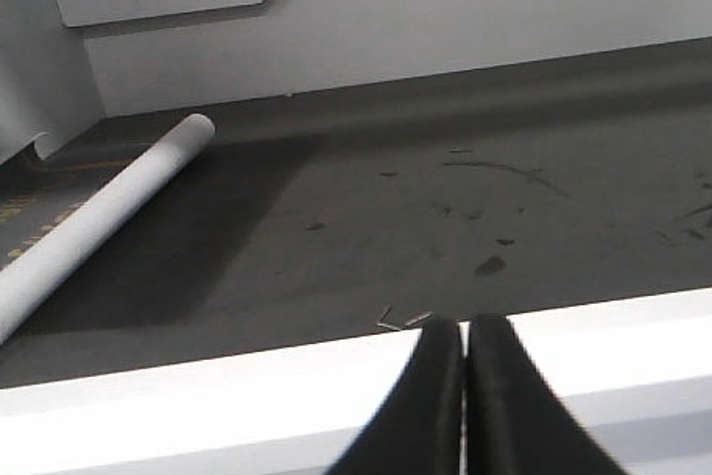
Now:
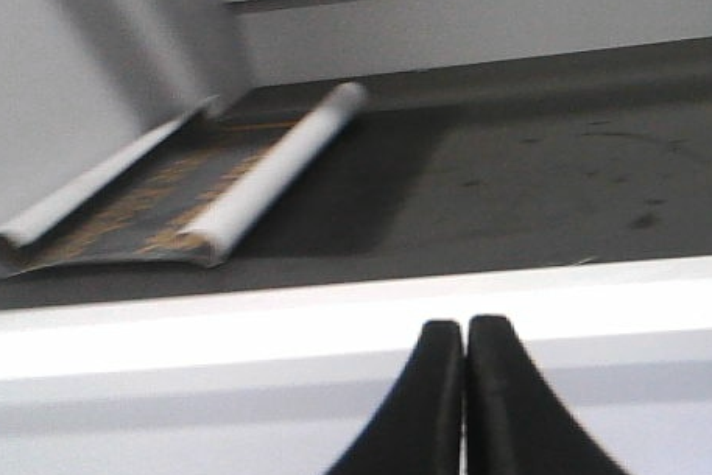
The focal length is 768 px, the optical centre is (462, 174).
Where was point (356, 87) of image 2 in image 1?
[203, 119]
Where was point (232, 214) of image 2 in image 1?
[25, 279]
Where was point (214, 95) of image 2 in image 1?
[41, 133]
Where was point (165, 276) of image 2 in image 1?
out of view
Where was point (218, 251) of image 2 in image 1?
[3, 327]
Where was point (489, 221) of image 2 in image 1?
[327, 273]
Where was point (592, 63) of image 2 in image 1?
[462, 84]
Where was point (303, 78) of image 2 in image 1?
[155, 108]
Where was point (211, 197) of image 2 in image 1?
[17, 255]
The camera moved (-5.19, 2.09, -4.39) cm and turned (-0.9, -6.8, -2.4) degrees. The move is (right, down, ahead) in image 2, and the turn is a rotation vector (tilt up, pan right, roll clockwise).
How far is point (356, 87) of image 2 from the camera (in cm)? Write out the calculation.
In image 1: (203, 119)
Lens distortion: small
With the camera's turn undone = (203, 119) rotated by (0.9, 6.8, 2.4) degrees = (303, 100)
Shift in x = 303 - 356 = -53 px
Pixels from centre = 303 - 462 = -159 px
Depth = (focal length × move right - pixels from centre × move ahead) / shift = (768 × (-5.19) - (-159) × (-4.39)) / (-53) = (-3985.92 - 698.01) / (-53) = -4683.93 / (-53) = 88.4 cm
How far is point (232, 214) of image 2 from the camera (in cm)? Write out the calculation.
In image 1: (25, 279)
Lens distortion: small
With the camera's turn undone = (25, 279) rotated by (0.9, 6.8, 2.4) degrees = (136, 246)
Shift in x = 136 - 232 = -96 px
Pixels from centre = 136 - 462 = -326 px
Depth = (focal length × move right - pixels from centre × move ahead) / shift = (768 × (-5.19) - (-326) × (-4.39)) / (-96) = (-3985.92 - 1431.14) / (-96) = -5417.06 / (-96) = 56.4 cm
